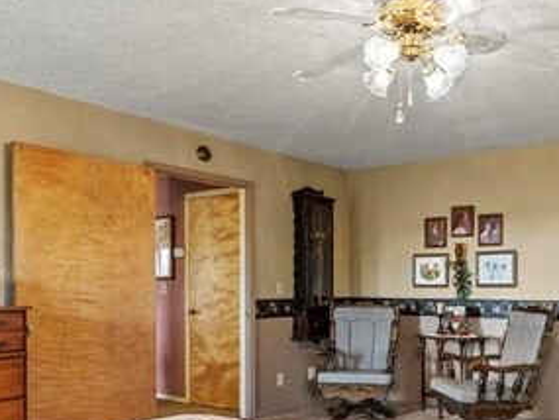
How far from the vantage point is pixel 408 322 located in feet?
19.3

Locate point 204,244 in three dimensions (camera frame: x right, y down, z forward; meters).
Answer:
(-0.67, 0.35, 6.15)

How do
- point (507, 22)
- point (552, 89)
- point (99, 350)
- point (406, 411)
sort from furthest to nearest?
point (406, 411) → point (99, 350) → point (552, 89) → point (507, 22)

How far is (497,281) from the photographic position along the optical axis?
17.2ft

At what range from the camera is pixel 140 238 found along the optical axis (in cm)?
459

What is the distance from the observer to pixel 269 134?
16.9 feet

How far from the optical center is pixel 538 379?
182 inches

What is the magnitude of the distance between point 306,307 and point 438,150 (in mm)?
1916

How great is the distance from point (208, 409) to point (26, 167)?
9.49 feet

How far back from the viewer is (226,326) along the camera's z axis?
18.9 ft

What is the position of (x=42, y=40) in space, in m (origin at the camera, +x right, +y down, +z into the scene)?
(-1.13, -0.82, 3.51)

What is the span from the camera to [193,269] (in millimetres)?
6285

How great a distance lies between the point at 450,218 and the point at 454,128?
123 centimetres

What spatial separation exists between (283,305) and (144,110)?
2074 millimetres

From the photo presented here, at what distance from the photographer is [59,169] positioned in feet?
14.0

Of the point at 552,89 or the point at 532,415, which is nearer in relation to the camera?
the point at 552,89

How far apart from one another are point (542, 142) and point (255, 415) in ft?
11.3

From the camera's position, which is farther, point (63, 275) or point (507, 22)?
point (63, 275)

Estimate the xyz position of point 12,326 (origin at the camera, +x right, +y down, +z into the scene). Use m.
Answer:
(-1.42, 0.66, 3.68)

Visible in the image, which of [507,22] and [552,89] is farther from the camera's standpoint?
[552,89]

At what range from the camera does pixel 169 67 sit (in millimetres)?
3760

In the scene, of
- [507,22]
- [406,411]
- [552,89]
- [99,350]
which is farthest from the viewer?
[406,411]

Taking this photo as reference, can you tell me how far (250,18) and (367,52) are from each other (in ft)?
2.13
